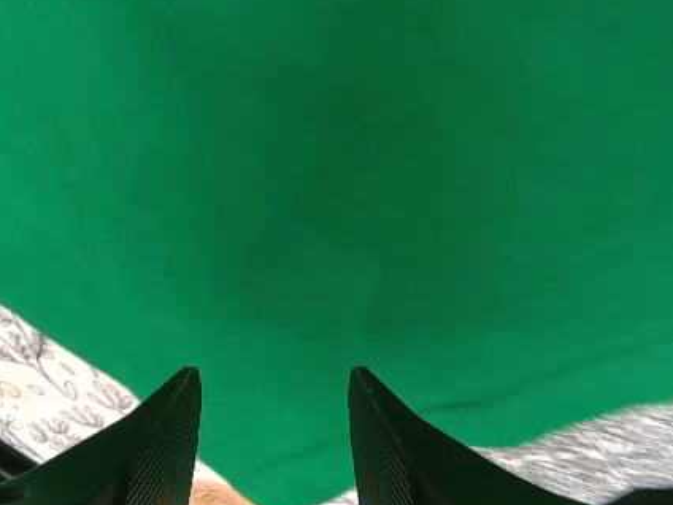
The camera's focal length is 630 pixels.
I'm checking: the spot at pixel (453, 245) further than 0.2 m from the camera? no
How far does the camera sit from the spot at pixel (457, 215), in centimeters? I'd estimate 13.2 cm.
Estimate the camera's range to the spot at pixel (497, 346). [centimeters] Maybe 15.3 cm.
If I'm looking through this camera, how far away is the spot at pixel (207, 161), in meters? Approximately 0.135 m.
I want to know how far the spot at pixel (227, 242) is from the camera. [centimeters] 15.0 cm, roughly.
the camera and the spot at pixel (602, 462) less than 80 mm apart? no
